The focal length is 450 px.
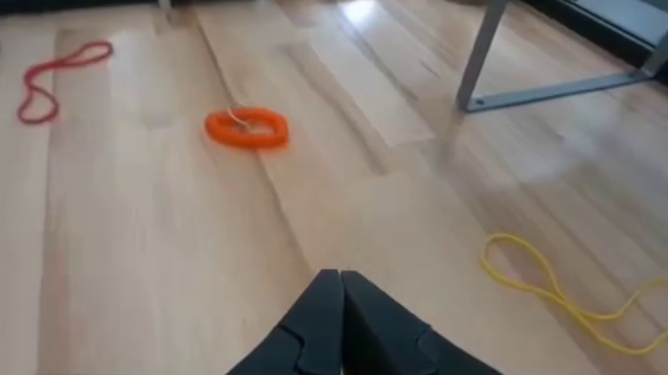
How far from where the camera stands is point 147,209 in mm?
269

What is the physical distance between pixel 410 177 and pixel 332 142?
6.3 cm

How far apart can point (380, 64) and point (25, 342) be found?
1.151ft

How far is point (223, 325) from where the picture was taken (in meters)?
0.217

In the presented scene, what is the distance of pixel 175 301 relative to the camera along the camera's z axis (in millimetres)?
225

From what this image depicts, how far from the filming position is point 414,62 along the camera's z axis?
440mm

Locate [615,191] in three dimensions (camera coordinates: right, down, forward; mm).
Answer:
(193, 3, 322)

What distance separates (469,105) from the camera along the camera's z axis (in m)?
0.377

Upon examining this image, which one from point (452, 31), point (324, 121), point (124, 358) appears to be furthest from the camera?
point (452, 31)

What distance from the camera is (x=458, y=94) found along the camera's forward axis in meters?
0.379

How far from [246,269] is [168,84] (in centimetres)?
20.8

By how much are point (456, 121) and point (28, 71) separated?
359 mm

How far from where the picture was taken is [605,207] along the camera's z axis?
0.309m

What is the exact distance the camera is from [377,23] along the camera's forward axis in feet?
1.634

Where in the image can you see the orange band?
[247,128]

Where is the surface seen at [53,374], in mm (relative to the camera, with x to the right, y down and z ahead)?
(-127, 84, 191)

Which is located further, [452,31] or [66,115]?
[452,31]

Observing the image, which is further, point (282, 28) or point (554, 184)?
point (282, 28)
